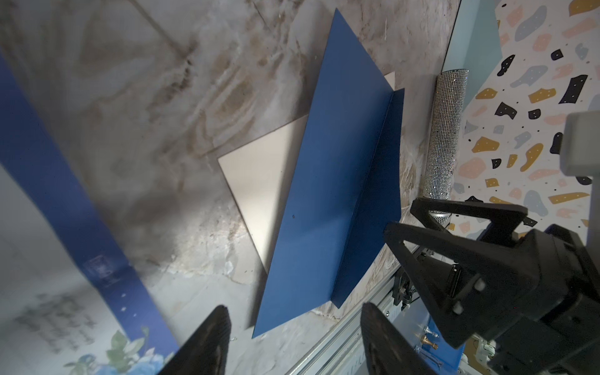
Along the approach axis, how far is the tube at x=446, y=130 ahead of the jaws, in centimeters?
Approx. 27.4 centimeters.
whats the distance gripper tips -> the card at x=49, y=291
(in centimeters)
Approx. 9.9 centimeters.
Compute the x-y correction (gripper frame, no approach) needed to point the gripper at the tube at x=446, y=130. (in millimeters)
235 millimeters right; 25 millimeters up.
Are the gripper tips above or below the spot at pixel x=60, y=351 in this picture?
Above.
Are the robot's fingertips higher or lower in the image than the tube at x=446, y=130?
Lower.
